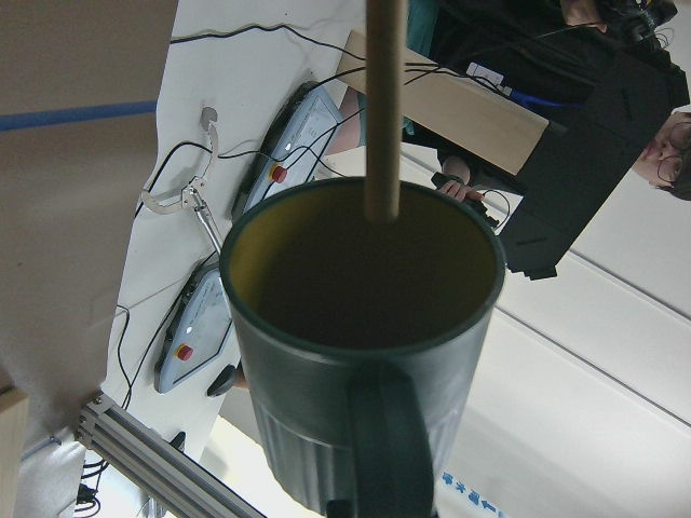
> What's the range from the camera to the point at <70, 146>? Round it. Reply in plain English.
In camera coordinates, the point at <70, 146> has a depth of 37 centimetres.
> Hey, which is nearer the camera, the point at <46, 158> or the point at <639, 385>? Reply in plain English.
Looking at the point at <46, 158> and the point at <639, 385>, what sits nearer the lens is the point at <46, 158>.
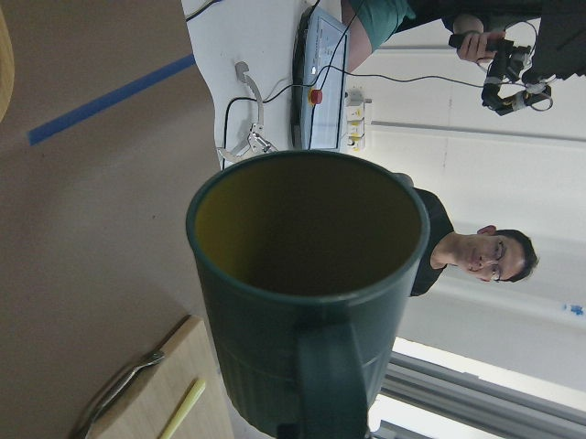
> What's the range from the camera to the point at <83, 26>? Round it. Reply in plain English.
In camera coordinates, the point at <83, 26> has a depth of 32 centimetres.
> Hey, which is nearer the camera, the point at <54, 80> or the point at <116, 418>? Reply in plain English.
Looking at the point at <54, 80> and the point at <116, 418>, what sits nearer the lens is the point at <54, 80>.
